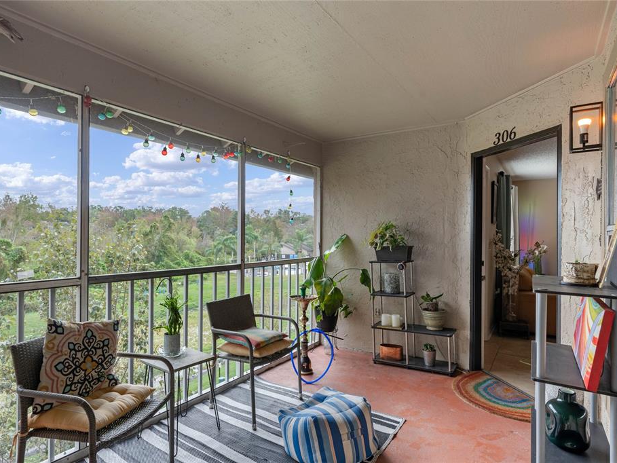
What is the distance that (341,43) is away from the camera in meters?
2.12

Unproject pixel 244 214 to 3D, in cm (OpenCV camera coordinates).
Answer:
(-58, -15, 328)

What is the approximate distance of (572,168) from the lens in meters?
2.38

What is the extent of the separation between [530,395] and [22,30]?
418 centimetres

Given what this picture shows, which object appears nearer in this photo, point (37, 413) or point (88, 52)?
point (37, 413)

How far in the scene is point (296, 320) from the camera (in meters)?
4.18

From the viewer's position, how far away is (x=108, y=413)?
1.62 m

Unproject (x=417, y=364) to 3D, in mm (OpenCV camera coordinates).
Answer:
(1070, 1303, 3600)

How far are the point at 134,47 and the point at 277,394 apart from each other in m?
2.69

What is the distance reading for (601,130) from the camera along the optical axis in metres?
2.19

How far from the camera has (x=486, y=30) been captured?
6.56 ft

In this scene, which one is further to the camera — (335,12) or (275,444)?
(275,444)

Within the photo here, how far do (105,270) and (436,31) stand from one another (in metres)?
2.40

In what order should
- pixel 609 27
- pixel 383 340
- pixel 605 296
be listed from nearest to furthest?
1. pixel 605 296
2. pixel 609 27
3. pixel 383 340

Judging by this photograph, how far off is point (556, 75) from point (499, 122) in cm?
62

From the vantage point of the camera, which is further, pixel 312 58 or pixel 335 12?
pixel 312 58

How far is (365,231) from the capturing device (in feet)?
13.5

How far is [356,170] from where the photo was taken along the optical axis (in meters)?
4.17

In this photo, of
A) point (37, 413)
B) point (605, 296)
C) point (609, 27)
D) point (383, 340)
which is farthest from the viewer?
point (383, 340)

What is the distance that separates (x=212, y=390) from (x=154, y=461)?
564mm

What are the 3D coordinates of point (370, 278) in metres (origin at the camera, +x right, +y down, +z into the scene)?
(0.67, 0.51, 4.01)

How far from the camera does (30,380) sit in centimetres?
163

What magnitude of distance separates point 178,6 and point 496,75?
2.11m
